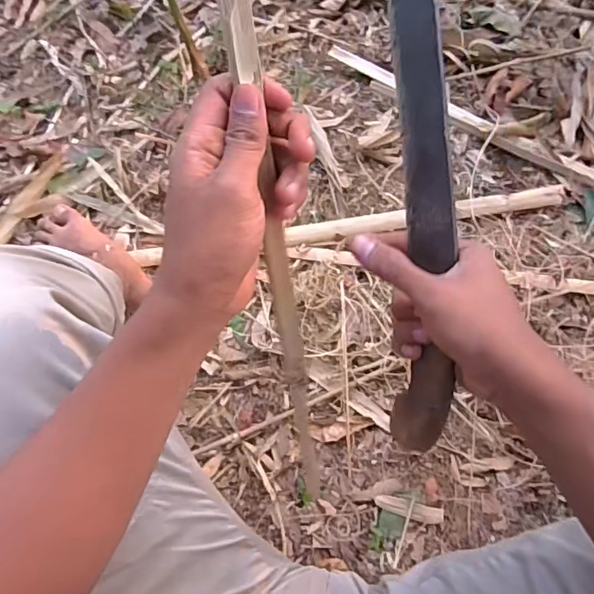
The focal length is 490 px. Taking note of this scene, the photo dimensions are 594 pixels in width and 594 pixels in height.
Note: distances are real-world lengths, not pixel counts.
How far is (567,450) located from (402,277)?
5.32 inches

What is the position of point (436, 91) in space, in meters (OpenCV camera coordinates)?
(0.089, -0.132, 0.304)

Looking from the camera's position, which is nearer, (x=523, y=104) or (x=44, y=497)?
(x=44, y=497)

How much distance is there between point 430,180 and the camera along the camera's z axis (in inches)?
12.55

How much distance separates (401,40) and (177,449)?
367 mm

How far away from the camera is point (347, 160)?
805 millimetres

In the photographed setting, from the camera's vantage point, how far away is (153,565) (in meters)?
0.387

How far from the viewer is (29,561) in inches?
10.93

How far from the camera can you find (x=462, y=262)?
0.312 meters

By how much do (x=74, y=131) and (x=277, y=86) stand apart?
2.530 feet

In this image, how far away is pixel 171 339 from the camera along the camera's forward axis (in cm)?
26.6

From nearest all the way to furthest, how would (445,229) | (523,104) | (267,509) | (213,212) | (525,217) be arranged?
(213,212) → (445,229) → (267,509) → (525,217) → (523,104)

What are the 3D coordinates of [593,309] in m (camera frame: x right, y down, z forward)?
(0.428, 0.015, 0.695)

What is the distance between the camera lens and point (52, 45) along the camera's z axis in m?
1.006

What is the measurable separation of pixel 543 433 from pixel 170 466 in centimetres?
28.1

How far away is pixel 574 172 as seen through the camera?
29.87 inches

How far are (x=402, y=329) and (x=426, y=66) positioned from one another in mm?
171

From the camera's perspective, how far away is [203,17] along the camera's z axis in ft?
3.281

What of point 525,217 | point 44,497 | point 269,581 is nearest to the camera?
point 44,497

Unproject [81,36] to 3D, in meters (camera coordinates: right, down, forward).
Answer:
(-0.439, -0.540, 1.009)

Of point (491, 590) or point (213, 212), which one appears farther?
point (491, 590)

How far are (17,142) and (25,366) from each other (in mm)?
752
